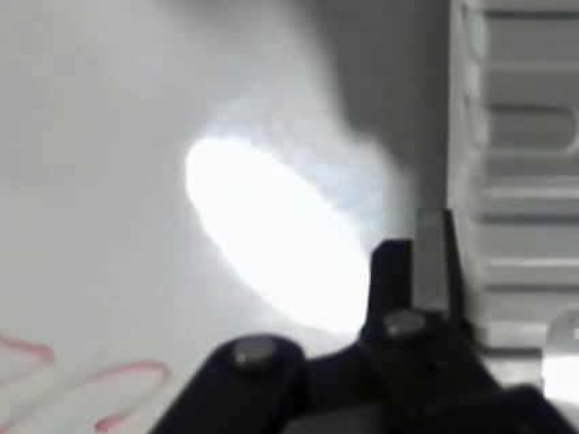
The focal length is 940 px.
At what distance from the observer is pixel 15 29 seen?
172 mm

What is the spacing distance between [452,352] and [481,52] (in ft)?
0.138

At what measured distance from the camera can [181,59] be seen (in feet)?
0.578

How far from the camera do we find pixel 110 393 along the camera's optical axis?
8.85 inches

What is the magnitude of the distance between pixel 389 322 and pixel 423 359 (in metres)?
0.011

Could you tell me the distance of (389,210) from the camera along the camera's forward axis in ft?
0.646

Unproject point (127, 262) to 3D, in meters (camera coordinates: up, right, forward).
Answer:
(-0.009, -0.033, 0.204)

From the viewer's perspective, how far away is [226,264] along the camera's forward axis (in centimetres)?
20.4

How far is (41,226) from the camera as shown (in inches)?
7.82

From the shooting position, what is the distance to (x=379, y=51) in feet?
0.578

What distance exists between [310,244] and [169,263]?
0.030m

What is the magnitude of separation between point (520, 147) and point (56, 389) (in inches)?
5.29

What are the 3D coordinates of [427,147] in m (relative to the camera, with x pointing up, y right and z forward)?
(0.014, 0.028, 0.189)

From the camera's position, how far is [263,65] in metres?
0.177

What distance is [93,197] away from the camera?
19.4cm

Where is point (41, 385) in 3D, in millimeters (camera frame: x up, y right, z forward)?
(-37, -54, 223)

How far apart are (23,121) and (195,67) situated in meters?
0.033

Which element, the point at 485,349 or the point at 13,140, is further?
the point at 13,140
